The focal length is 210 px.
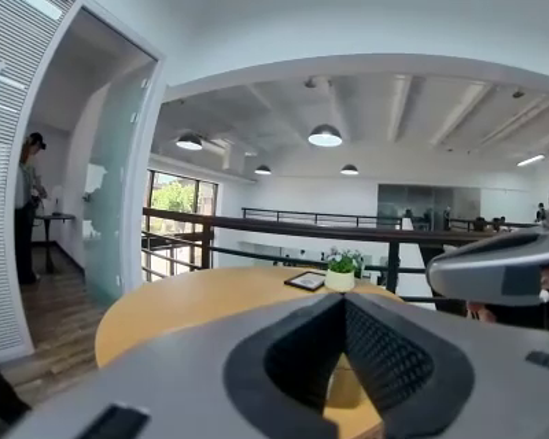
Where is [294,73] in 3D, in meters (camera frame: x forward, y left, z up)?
(1.209, -0.082, 0.979)

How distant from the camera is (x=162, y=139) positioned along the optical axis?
3941 millimetres

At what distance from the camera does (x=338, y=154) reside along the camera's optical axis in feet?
18.379

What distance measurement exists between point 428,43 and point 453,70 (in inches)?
9.30

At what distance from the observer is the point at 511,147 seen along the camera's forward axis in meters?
2.925

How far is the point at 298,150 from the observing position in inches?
238.29

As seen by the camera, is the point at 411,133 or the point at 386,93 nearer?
the point at 386,93

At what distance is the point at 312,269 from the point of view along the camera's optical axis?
971mm

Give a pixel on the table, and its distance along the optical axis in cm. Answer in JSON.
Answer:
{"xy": [174, 303], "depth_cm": 61.7}

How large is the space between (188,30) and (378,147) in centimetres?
529.8

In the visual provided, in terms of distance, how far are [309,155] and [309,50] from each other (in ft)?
16.517

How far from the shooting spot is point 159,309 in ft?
1.882

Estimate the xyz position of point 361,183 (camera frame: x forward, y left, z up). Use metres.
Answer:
(5.427, -2.426, 1.017)

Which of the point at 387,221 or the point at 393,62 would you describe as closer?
the point at 393,62

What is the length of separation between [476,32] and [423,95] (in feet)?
9.582

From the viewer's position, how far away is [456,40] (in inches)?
24.47

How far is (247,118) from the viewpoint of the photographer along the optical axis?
4.480m
